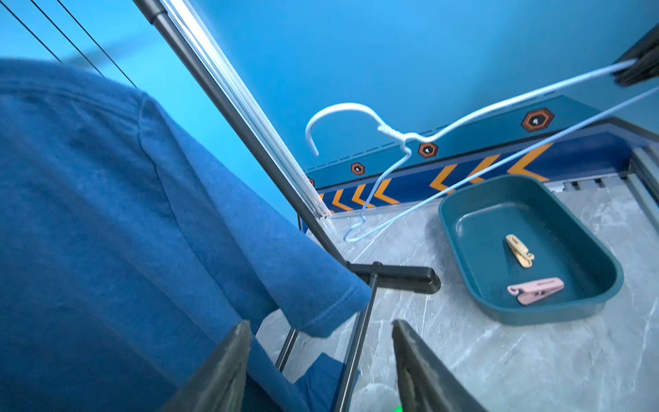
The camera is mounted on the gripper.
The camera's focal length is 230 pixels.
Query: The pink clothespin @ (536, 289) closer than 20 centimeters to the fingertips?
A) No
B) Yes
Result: A
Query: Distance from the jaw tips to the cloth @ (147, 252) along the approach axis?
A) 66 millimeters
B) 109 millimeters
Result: A
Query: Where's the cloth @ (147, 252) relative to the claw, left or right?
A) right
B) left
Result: B
